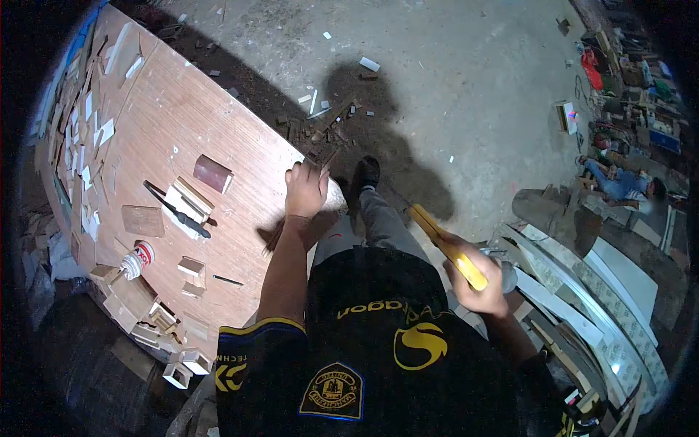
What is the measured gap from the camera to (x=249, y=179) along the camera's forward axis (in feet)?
1.615

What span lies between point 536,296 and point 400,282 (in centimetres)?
186.1

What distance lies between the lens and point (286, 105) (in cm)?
106.3

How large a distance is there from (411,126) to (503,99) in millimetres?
803

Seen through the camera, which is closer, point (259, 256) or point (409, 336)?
point (409, 336)

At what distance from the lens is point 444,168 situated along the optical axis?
1.357 meters

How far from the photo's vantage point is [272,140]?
460 mm

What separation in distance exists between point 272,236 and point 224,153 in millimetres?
248

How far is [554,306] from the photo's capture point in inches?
52.22

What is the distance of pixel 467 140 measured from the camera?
4.228ft

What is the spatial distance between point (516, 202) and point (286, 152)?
183.9cm

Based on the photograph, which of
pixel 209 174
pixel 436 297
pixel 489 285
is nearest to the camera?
pixel 489 285

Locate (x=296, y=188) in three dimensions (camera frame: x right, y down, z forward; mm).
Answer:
(-143, -81, 469)

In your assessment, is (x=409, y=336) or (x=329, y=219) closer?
(x=409, y=336)

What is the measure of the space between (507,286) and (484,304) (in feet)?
5.834

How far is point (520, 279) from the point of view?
5.413 feet

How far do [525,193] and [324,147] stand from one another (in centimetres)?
166.5

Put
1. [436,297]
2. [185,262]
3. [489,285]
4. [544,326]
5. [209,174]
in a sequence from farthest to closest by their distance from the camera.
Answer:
[544,326] → [185,262] → [209,174] → [436,297] → [489,285]

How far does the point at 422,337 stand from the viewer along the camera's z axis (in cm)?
26.0

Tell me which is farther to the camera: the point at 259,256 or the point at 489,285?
the point at 259,256

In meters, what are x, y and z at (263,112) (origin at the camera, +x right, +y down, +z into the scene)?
(-0.557, -0.644, 1.059)

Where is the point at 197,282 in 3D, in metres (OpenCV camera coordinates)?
(-0.527, 0.180, 0.563)

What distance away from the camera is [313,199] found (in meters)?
0.484
